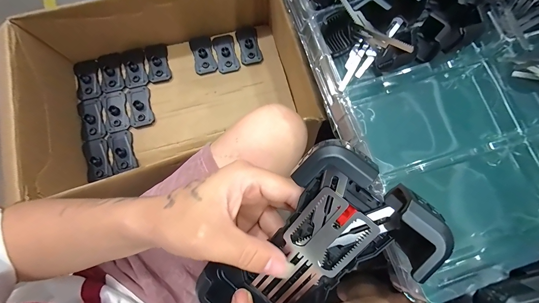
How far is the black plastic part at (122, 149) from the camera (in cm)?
61.9
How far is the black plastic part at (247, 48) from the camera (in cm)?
68.3
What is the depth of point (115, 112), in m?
0.629
